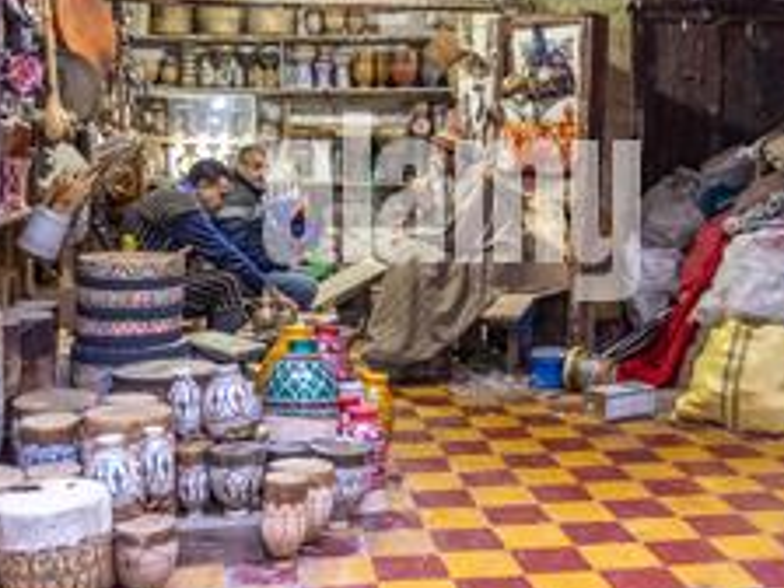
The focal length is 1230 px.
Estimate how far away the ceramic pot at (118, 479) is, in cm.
398.2
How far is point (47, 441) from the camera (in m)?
4.012
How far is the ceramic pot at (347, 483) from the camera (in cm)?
447.9
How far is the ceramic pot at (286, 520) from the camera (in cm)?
406.6
